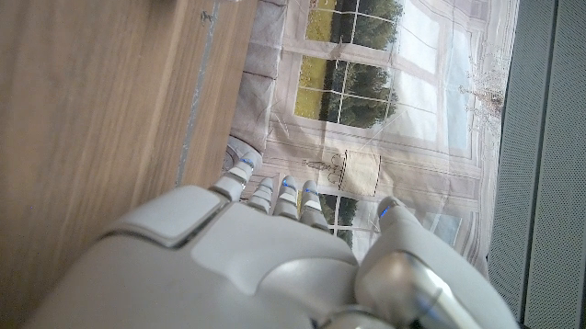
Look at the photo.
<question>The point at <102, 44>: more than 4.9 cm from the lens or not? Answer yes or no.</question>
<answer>Yes.</answer>
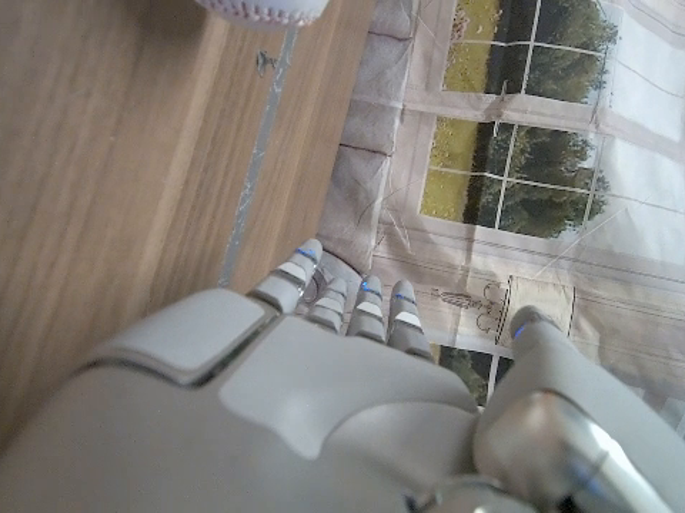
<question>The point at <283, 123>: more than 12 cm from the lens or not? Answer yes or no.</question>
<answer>Yes.</answer>
